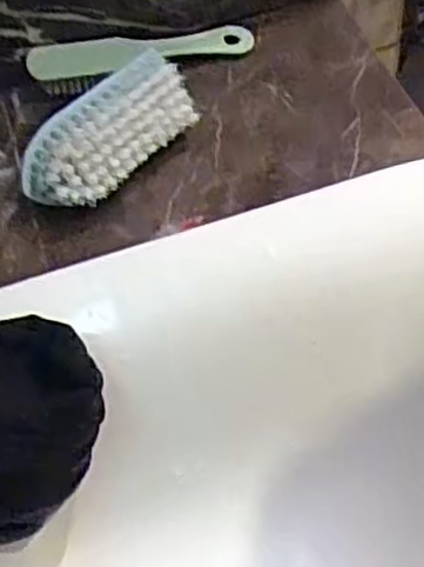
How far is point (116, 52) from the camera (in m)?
0.56
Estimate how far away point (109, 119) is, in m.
0.49
